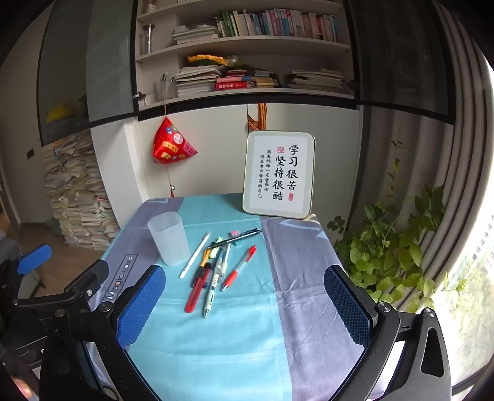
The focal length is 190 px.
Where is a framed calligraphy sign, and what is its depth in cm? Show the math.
Location: (279, 174)
Endpoints: (275, 216), (282, 131)
Apparent span = sqrt((282 - 275)^2 + (216 - 131)^2) = 85 px
Real span: about 23.9 cm
Distance = focal length * real span / apparent span = 190 * 23.9 / 85 = 53.4 cm
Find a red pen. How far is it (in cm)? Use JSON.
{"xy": [239, 267], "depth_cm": 36.8}
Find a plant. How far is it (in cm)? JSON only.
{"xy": [398, 247], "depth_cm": 47.2}
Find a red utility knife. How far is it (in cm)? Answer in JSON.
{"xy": [198, 290], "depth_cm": 31.8}
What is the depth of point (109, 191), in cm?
81.7
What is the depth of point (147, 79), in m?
0.671
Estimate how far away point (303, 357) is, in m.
0.203
